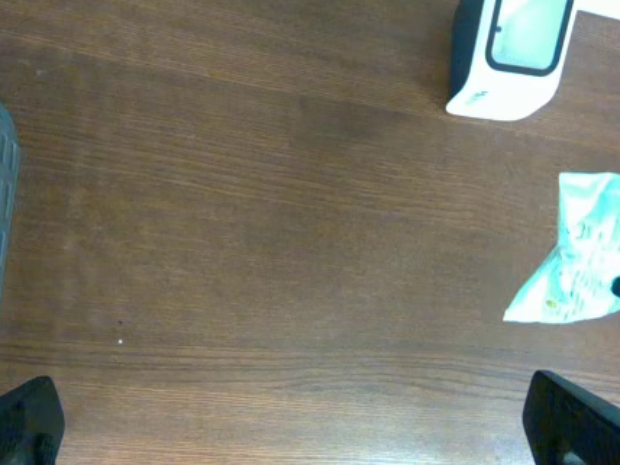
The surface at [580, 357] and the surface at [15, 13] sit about 25.1 in from each other.
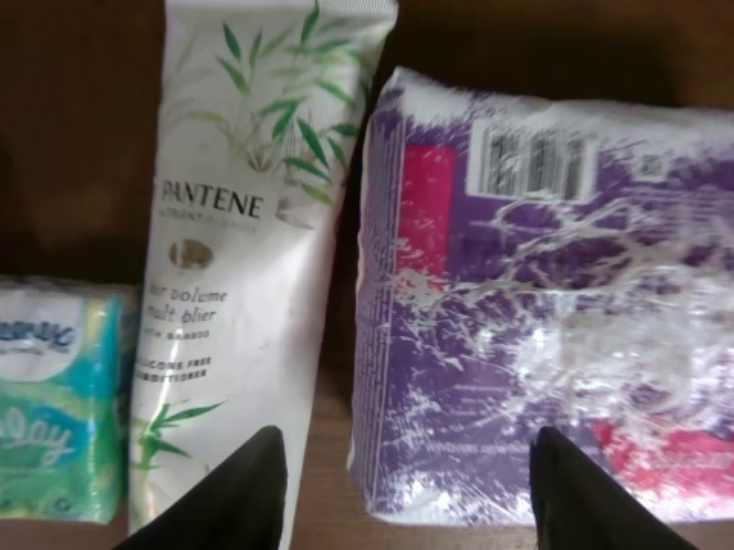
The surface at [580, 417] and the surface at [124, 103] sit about 6.9 in from each other.
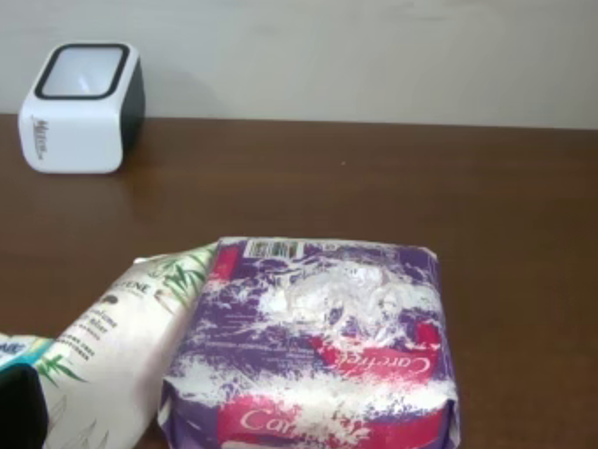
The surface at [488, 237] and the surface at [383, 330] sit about 8.1 in from each other.
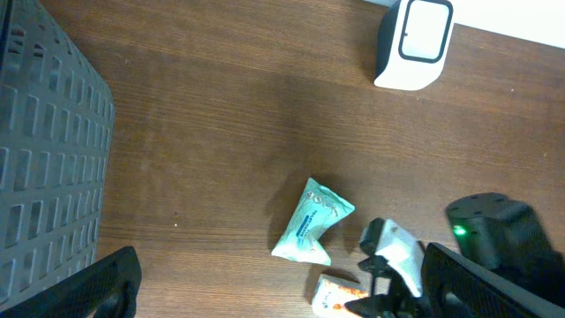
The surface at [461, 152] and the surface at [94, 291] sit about 22.1 in from each other.
